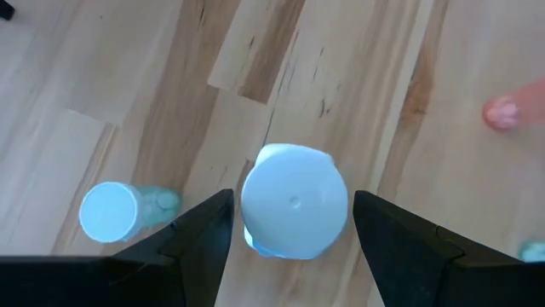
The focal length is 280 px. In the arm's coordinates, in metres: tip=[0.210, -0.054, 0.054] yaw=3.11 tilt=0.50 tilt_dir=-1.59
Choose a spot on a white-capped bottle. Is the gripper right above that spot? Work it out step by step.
White-capped bottle: pixel (293, 203)
Spot straight below the gripper: (299, 204)
Offset right in the image ≈ -0.004 m
Offset up in the image ≈ 0.001 m
Image right, in the arm's axes = (cos(yaw), sin(yaw)) = (cos(3.11), sin(3.11)) = (-1.000, 0.032)
Image up, in the arm's axes = (-sin(yaw), cos(yaw)) = (-0.032, -1.000)
Move = offset right × image right + offset up × image up = -0.004 × (-1.000, 0.032) + 0.001 × (-0.032, -1.000) = (0.004, -0.001) m
Goal = tip + move = (0.210, -0.054) + (0.004, -0.001) = (0.214, -0.055) m
Length of the move = √(0.004² + (-0.001)²) = 0.004 m
Lined up (within 0.02 m)? 0.004 < 0.02, so yes
